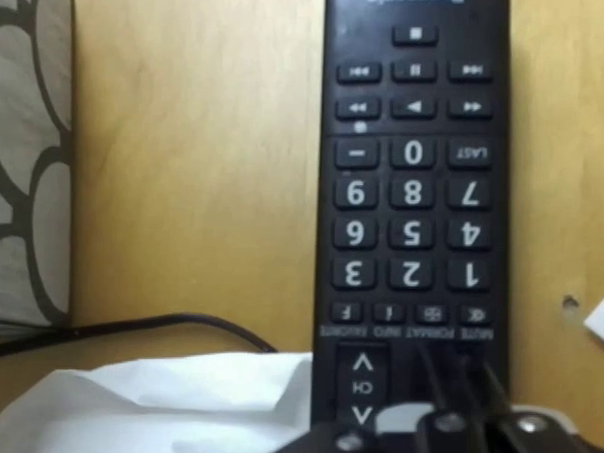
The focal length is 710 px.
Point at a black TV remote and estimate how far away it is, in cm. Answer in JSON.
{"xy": [410, 287], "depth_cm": 18.3}
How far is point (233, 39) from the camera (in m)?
0.223
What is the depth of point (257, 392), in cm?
19.7
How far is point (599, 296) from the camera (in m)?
0.200
